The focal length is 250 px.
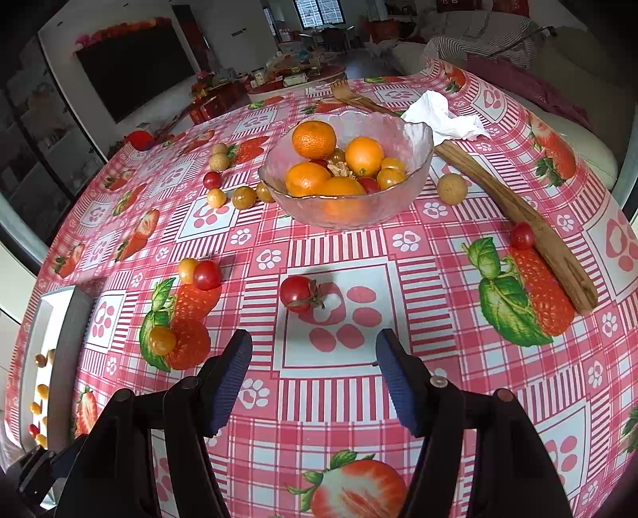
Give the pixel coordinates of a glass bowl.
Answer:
(419, 140)

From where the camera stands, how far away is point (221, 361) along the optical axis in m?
0.087

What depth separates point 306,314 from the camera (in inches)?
5.70

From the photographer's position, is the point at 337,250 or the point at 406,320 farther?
the point at 337,250

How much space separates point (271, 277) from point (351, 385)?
0.292ft

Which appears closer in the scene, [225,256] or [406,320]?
[406,320]

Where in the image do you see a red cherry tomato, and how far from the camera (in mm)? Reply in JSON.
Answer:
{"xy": [296, 294], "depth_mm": 133}

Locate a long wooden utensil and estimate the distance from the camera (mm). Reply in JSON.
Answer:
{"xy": [514, 209], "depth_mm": 135}

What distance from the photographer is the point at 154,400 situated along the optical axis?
6.5 centimetres

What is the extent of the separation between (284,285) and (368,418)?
0.085m

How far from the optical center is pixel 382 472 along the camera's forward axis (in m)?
0.085

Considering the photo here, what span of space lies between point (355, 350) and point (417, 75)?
0.535m

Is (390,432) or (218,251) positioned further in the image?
(218,251)

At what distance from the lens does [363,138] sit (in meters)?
0.176

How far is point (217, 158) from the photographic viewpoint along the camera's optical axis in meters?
0.262

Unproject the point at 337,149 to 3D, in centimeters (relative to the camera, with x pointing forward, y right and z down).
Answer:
(19.5, 2.1, -10.8)

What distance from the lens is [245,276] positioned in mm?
172

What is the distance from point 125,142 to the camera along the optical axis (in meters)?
1.388

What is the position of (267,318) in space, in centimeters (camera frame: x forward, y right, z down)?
(14.9, -2.8, 2.9)

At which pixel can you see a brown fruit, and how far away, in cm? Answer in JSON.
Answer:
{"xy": [451, 189], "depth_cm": 14.9}

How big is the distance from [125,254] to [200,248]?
137mm

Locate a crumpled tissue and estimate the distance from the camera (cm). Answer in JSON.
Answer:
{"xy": [443, 118], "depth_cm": 18.1}
